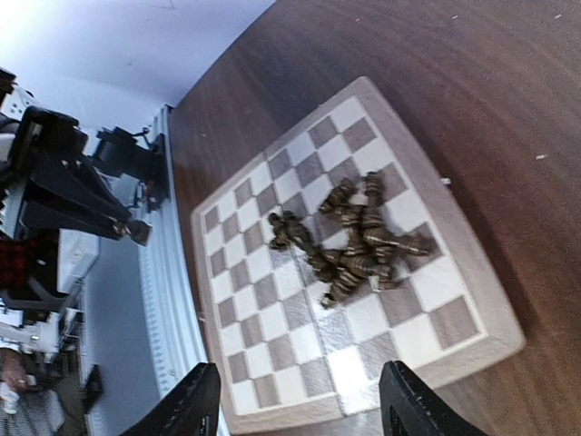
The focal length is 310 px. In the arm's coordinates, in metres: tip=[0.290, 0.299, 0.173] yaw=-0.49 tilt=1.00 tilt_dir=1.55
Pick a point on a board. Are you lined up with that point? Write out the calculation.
Board: pixel (273, 308)
Spot straight below the gripper: (418, 354)
Offset right in the picture ≈ -0.124 m
Offset up in the picture ≈ 0.050 m
Picture right, in the arm's axes = (cos(yaw), sin(yaw)) = (cos(-0.49), sin(-0.49)) = (0.882, -0.471)
Picture up, in the arm's axes = (-sin(yaw), cos(yaw)) = (0.471, 0.882)
Move = offset right × picture right + offset up × picture up = -0.124 × (0.882, -0.471) + 0.050 × (0.471, 0.882) = (-0.086, 0.103) m
Target = tip + move = (0.290, 0.299) + (-0.086, 0.103) = (0.204, 0.402) m
Length of the move = √((-0.086)² + 0.103²) = 0.134 m
Lined up (within 0.02 m)? 0.134 ≥ 0.02, so no
